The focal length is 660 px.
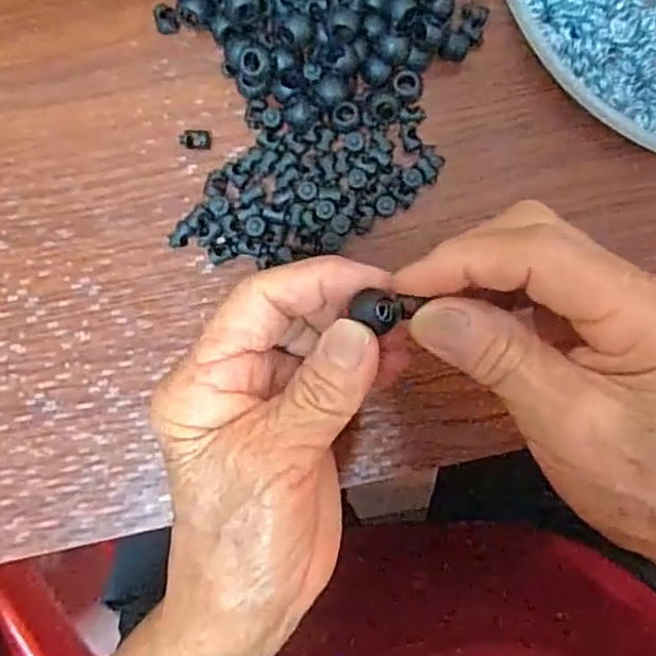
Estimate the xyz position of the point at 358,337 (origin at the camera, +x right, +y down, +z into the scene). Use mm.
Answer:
(11, 2, 210)

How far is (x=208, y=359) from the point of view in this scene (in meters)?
0.211

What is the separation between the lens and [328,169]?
0.295 m

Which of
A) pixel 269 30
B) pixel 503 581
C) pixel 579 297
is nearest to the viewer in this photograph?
pixel 579 297

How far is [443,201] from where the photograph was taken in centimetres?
30.0

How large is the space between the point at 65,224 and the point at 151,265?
0.041 m

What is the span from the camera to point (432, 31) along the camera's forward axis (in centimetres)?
27.6

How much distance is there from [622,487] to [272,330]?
0.116 metres

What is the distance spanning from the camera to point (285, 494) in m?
0.204

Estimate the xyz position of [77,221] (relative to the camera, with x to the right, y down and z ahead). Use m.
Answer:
(-0.109, -0.049, 0.310)

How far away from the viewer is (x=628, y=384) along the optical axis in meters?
0.177

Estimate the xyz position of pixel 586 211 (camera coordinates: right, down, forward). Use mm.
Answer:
(122, -56, 295)

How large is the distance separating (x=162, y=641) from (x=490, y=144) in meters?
0.237

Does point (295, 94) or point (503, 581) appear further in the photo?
point (503, 581)

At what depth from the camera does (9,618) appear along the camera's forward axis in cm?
57.6

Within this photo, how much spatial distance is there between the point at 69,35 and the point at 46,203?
79 mm

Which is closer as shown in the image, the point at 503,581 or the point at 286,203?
the point at 286,203

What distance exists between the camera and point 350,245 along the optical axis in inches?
11.71

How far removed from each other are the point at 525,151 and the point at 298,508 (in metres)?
0.191

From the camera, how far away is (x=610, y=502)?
18.6 centimetres

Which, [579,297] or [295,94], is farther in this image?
[295,94]

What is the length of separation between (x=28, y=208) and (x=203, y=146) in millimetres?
82

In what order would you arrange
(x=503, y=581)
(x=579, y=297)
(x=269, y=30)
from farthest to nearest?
(x=503, y=581), (x=269, y=30), (x=579, y=297)
